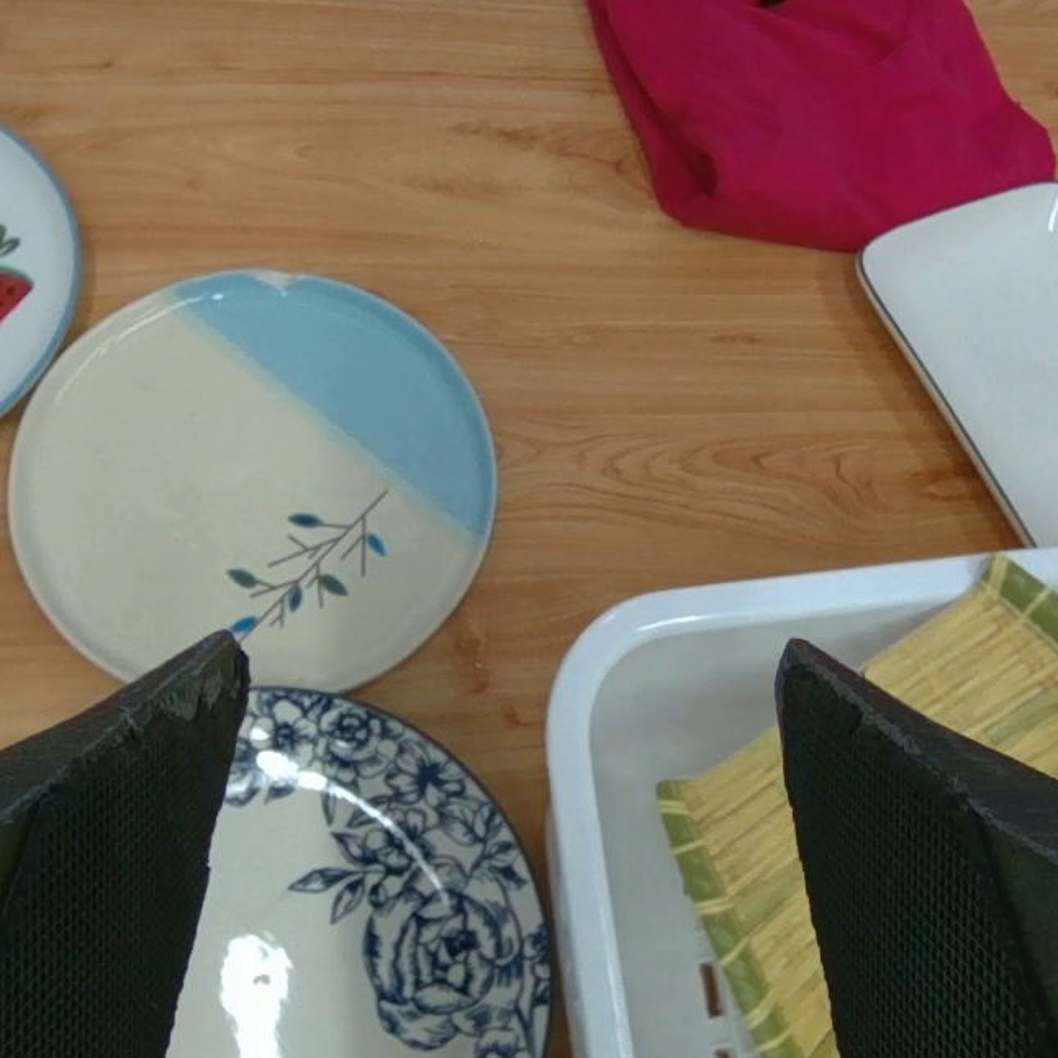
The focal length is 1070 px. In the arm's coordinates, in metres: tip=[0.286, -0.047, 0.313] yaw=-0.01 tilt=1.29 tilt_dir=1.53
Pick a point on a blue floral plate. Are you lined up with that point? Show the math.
Blue floral plate: pixel (374, 935)
Spot straight below the gripper: (420, 875)
Offset right in the picture ≈ -0.017 m
Offset up in the picture ≈ -0.023 m
Picture right, in the arm's axes = (cos(yaw), sin(yaw)) = (cos(-0.01), sin(-0.01)) = (1.000, -0.010)
Picture up, in the arm's axes = (-sin(yaw), cos(yaw)) = (0.010, 1.000)
Move = offset right × picture right + offset up × picture up = -0.017 × (1.000, -0.010) + (-0.023) × (0.010, 1.000) = (-0.017, -0.023) m
Goal = tip + move = (0.286, -0.047) + (-0.017, -0.023) = (0.269, -0.070) m
Length of the move = √((-0.017)² + (-0.023)²) = 0.029 m
Lined up (within 0.02 m)? 0.029 ≥ 0.02, so no
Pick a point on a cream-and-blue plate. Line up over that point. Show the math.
Cream-and-blue plate: pixel (213, 495)
Spot straight below the gripper: (420, 875)
Offset right in the picture ≈ -0.099 m
Offset up in the picture ≈ 0.156 m
Picture right, in the arm's axes = (cos(yaw), sin(yaw)) = (cos(-0.01), sin(-0.01)) = (1.000, -0.010)
Picture up, in the arm's axes = (-sin(yaw), cos(yaw)) = (0.010, 1.000)
Move = offset right × picture right + offset up × picture up = -0.099 × (1.000, -0.010) + 0.156 × (0.010, 1.000) = (-0.097, 0.157) m
Goal = tip + move = (0.286, -0.047) + (-0.097, 0.157) = (0.189, 0.110) m
Length of the move = √((-0.097)² + 0.157²) = 0.185 m
Lined up before the move (within 0.02 m)? 0.185 ≥ 0.02, so no
